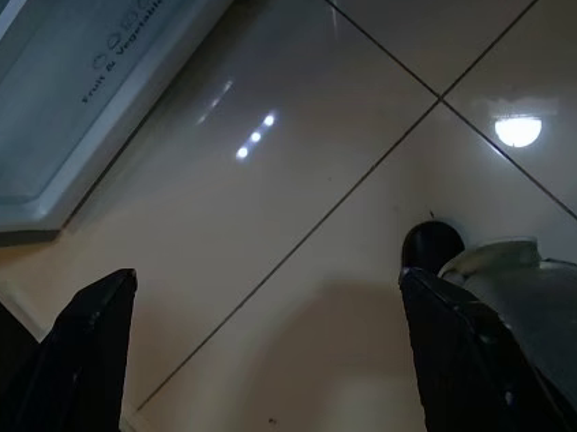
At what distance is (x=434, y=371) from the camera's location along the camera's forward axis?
0.10 metres

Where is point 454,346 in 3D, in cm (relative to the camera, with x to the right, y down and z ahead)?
(2.6, 2.1, 8.9)

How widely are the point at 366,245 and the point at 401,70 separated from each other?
0.19 metres

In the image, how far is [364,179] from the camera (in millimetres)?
612

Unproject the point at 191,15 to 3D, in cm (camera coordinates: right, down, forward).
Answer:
(-9.6, -19.7, 55.1)

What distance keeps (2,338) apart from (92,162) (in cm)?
26.2

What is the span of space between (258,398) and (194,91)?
35.4cm

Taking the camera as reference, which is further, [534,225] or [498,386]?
[534,225]

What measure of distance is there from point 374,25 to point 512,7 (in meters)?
0.13

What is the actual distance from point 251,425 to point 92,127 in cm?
37.3

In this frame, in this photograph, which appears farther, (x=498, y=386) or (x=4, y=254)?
(x=4, y=254)

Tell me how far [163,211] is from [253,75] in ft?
0.60

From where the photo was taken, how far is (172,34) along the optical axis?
552 mm

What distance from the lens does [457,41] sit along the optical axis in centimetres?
59.5

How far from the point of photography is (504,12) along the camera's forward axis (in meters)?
0.59

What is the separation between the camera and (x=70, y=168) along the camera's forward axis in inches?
22.62

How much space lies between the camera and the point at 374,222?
0.61 m

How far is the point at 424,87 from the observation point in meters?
0.60

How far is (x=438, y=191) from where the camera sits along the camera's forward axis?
0.60 m

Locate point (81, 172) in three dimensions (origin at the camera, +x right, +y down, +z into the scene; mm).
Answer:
(-220, -46, 580)

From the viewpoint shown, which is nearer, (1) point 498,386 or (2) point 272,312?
(1) point 498,386
